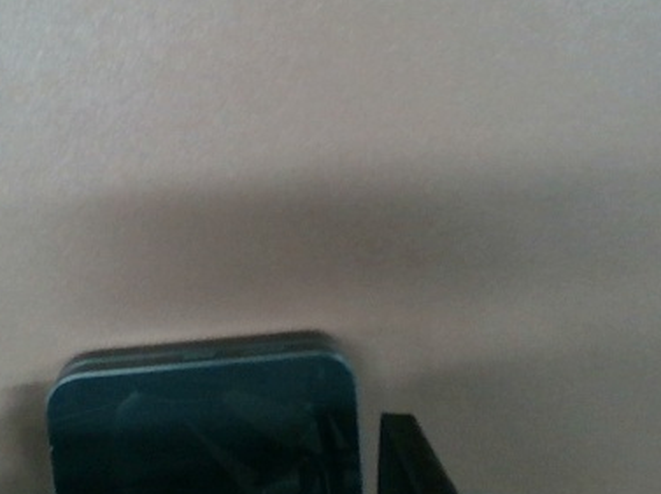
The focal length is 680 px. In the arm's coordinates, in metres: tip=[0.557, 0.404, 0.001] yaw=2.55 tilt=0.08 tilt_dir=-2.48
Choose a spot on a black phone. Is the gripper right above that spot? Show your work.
Black phone: pixel (206, 463)
Where the gripper would land: (185, 429)
Gap right in the picture ≈ 0.004 m
Gap up in the picture ≈ -0.004 m
Picture right, in the arm's axes = (cos(yaw), sin(yaw)) = (cos(2.55), sin(2.55)) = (-0.830, 0.558)
Picture up, in the arm's axes = (-sin(yaw), cos(yaw)) = (-0.558, -0.830)
Move = gap right × picture right + gap up × picture up = 0.004 × (-0.830, 0.558) + (-0.004) × (-0.558, -0.830) = (-0.001, 0.006) m
Goal = tip + move = (0.557, 0.404) + (-0.001, 0.006) = (0.556, 0.410) m
Distance to move = √((-0.001)² + 0.006²) = 0.006 m
Lined up (within 0.02 m)? 0.006 < 0.02, so yes
